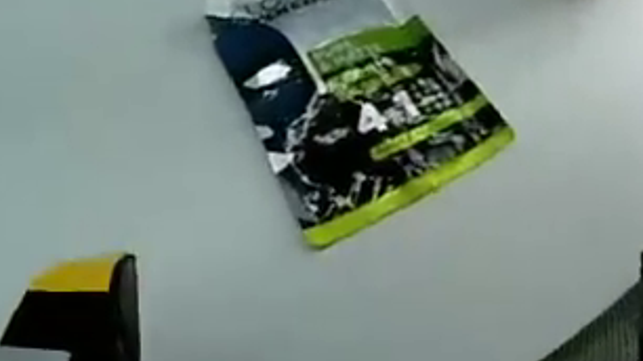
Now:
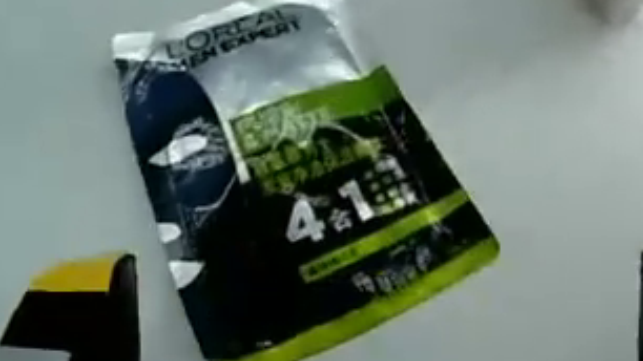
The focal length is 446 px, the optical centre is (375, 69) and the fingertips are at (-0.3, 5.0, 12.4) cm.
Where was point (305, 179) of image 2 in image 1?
[368, 90]
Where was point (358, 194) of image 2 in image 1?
[407, 99]
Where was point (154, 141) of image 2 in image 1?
[246, 70]
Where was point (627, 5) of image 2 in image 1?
out of view
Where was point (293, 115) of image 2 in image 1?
[354, 48]
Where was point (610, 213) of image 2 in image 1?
[591, 129]
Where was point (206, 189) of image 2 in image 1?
[293, 99]
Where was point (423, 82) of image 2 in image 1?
[445, 28]
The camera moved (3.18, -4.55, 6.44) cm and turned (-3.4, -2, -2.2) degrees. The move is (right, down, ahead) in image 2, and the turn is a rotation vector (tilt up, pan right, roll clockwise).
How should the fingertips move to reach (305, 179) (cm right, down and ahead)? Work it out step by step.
Same point in image 1: (368, 90)
Lens distortion: small
Without the rotation = (368, 90) rotated by (3.4, 2, 2.2) degrees = (383, 64)
Parallax in y = 64 - 179 = -115 px
Pixels from centre = 64 - 69 = -5 px
Depth = (focal length * move down - pixels from centre * move ahead) / parallax = (446 * (-4.55) - (-5) * 6.44) / (-115) = (-2029.3 - (-32.2)) / (-115) = -1997.1 / (-115) = 17.4 cm
Right of the camera = (x - centre x) * depth / focal length = (305 - 375) * 17.4 / 446 = -2.7 cm
Down from the camera = (y - centre y) * depth / focal length = (179 - 69) * 17.4 / 446 = 4.3 cm
Offset = (right, down, depth) - fingertips = (-2.7, 4.3, 17.4) - (-0.3, 5.0, 12.4) = (-2.4, -0.7, 5.0) cm
Between the fingers? no
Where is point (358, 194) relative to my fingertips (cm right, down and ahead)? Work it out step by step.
Same point in image 1: (407, 99)
Lens distortion: small
Without the rotation = (407, 99) rotated by (3.4, 2, 2.2) degrees = (422, 74)
Parallax in y = 74 - 194 = -120 px
Pixels from centre = 74 - 69 = 5 px
Depth = (focal length * move down - pixels from centre * move ahead) / parallax = (446 * (-4.55) - 5 * 6.44) / (-120) = (-2029.3 - 32.2) / (-120) = -2061.5 / (-120) = 17.2 cm
Right of the camera: about -0.7 cm
Down from the camera: about 5.0 cm
Offset = (right, down, depth) - fingertips = (-0.7, 5.0, 17.2) - (-0.3, 5.0, 12.4) = (-0.4, 0.0, 4.8) cm
Between the fingers? no
